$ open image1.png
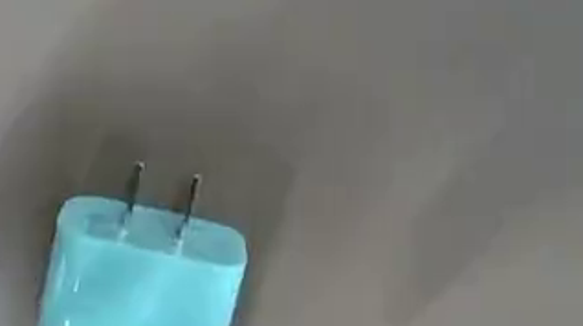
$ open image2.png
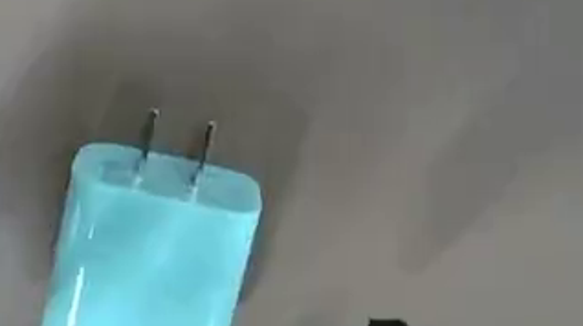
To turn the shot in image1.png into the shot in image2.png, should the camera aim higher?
No
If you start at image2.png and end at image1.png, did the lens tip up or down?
Up
